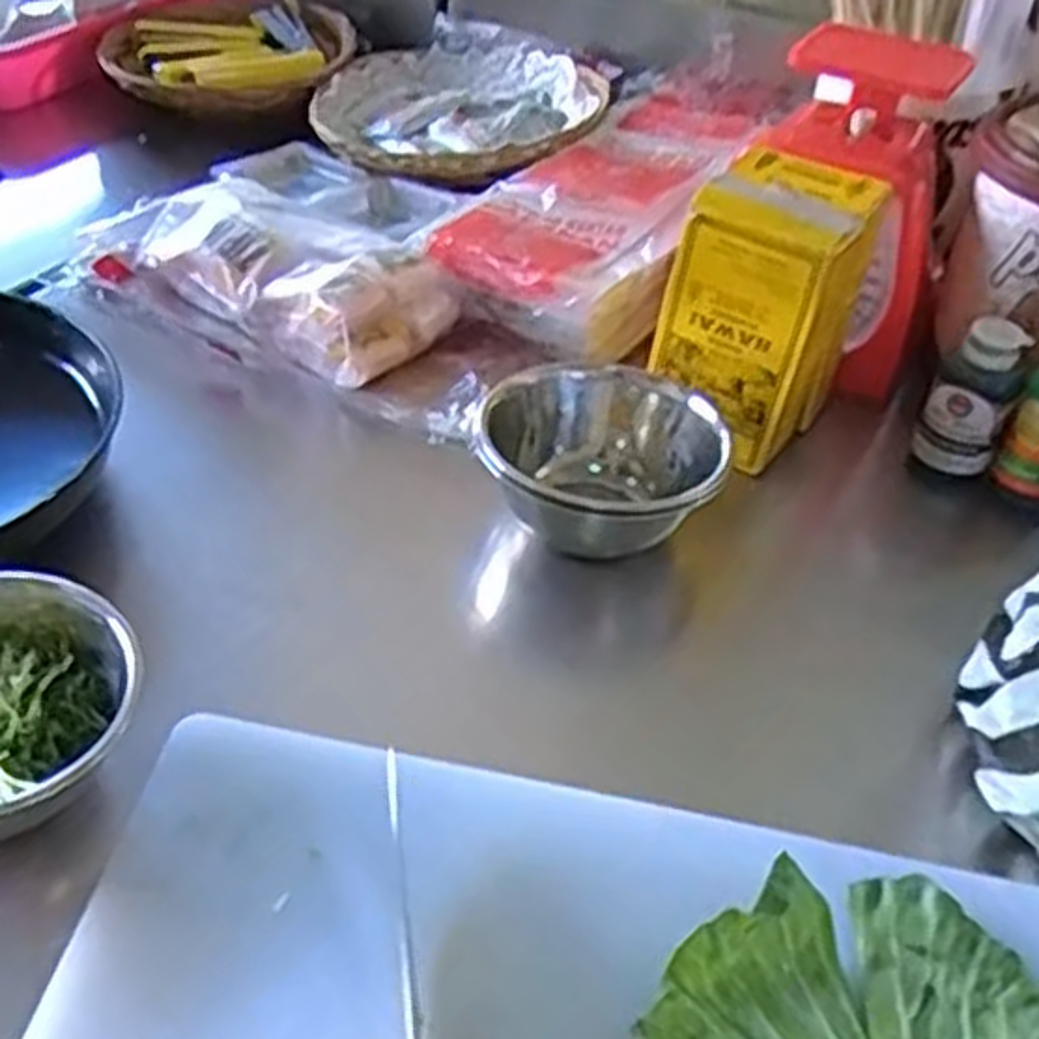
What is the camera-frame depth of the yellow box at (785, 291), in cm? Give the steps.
Edges: (836, 167), (738, 471)
True size parallel to the image plane ~ 15.2 cm
Size in the image = sqrt((836 - 738)**2 + (471 - 167)**2) = 319 px
Focal length ~ 1230 px
Distance from the camera = focal length * true size / size in the image = 1230 * 15.2 / 319 = 58.6 cm
